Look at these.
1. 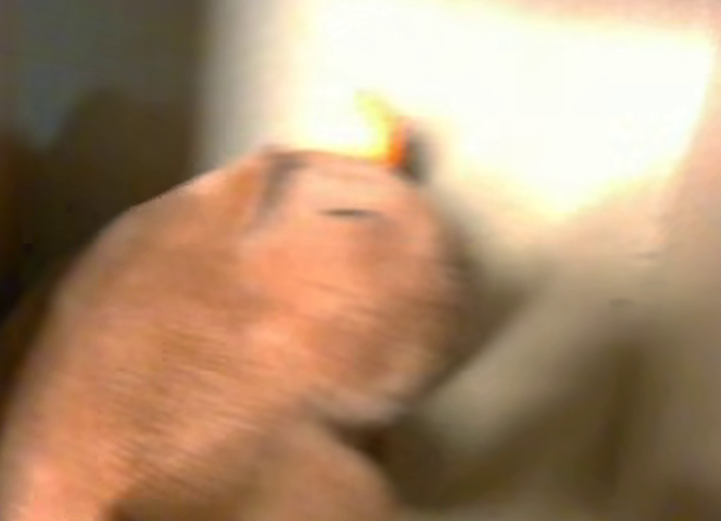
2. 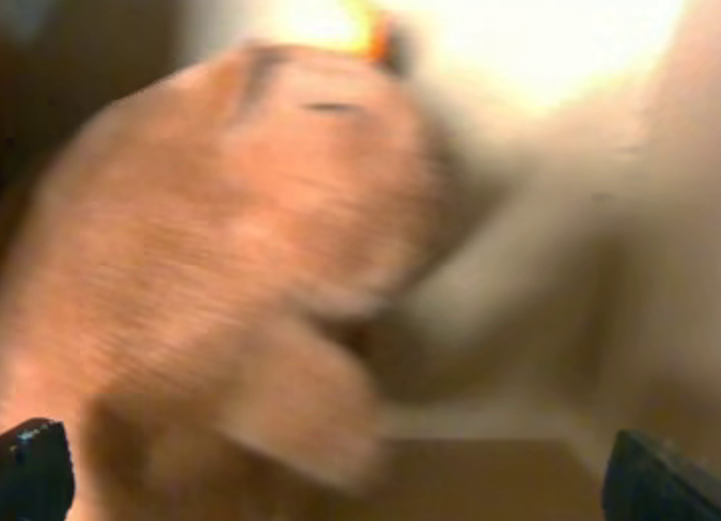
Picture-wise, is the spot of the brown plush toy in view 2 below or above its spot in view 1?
above

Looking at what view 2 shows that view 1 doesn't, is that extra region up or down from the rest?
down

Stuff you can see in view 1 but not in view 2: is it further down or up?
up

